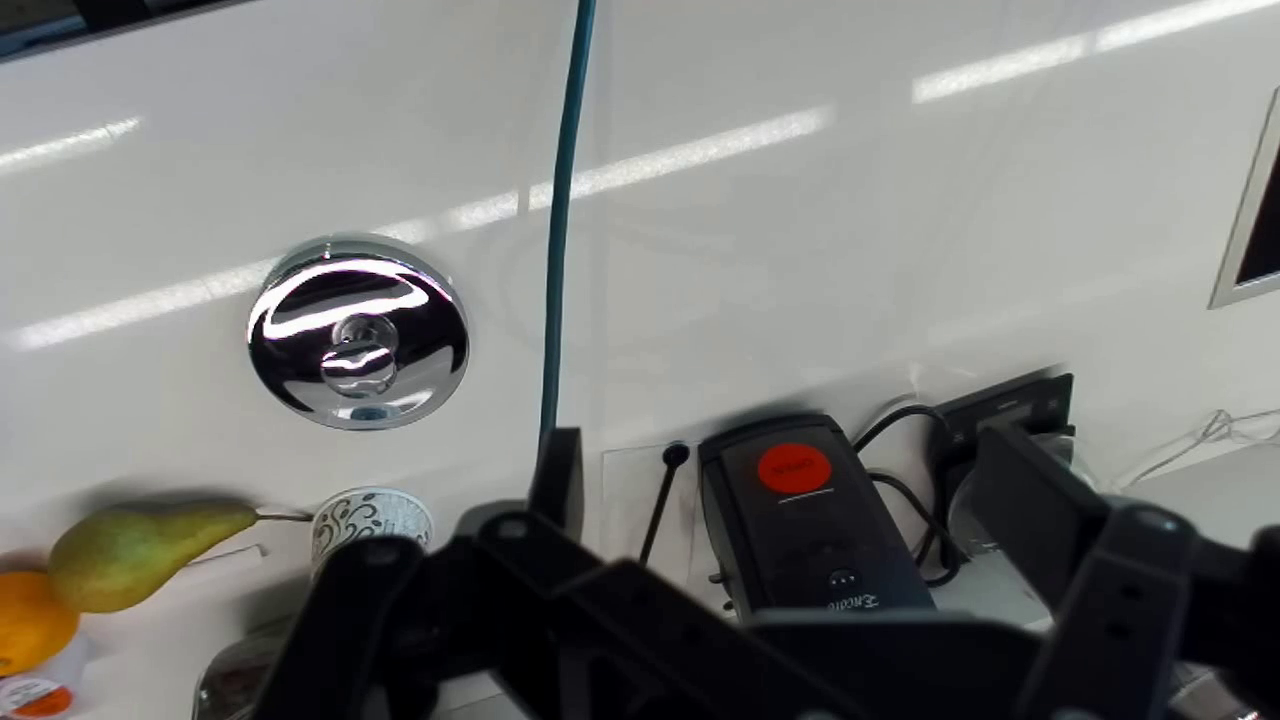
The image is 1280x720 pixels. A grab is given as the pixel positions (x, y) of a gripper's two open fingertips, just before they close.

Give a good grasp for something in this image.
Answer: [[92, 503], [171, 585]]

